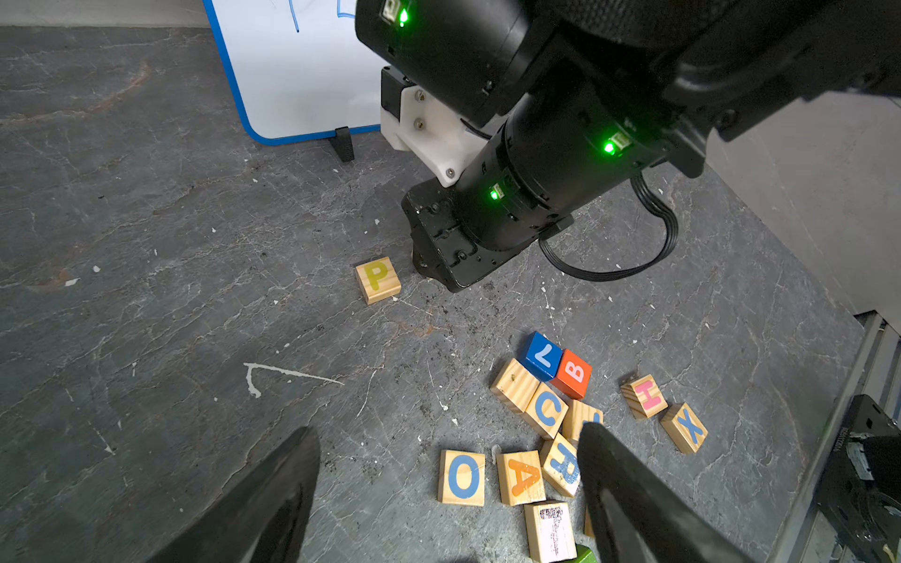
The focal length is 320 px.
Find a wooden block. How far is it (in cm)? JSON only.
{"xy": [380, 284], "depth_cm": 26.4}
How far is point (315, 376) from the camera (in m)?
0.231
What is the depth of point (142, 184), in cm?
25.7
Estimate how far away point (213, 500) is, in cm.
18.6
